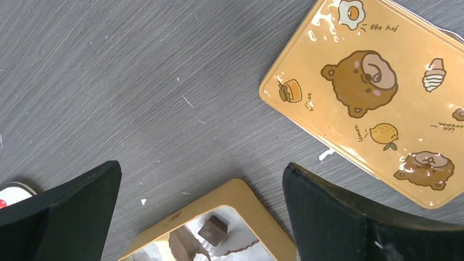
Is the golden bear-print lid or is the chocolate @ (x=213, y=231) the farther one from the camera?
The chocolate
Give me the width of the chocolate @ (x=213, y=231), please. Answer in centimetres. Round it.
Approximately 3 centimetres
